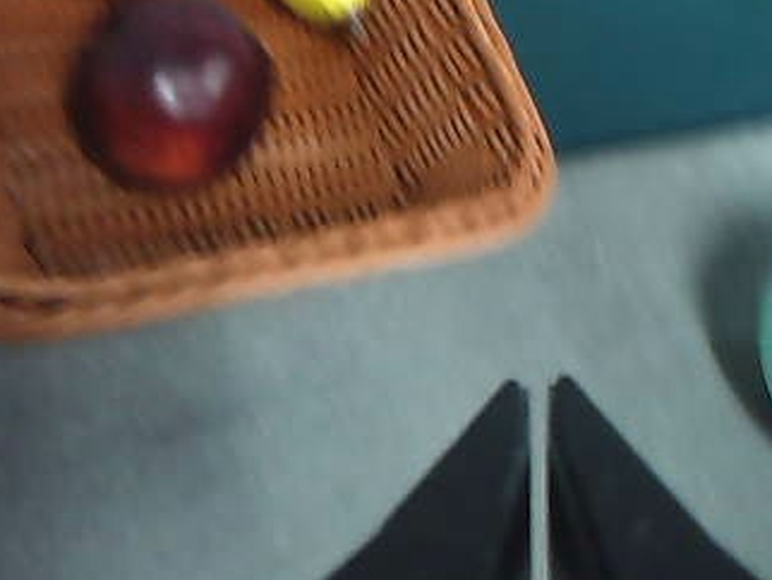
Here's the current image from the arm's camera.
**Question:** When adding a border on one side to centre the dark maroon plum, which side gets the border, left or right?
**Answer:** left

**Question:** From the camera's view, is it false that the dark maroon plum is to the left of the gripper?
**Answer:** no

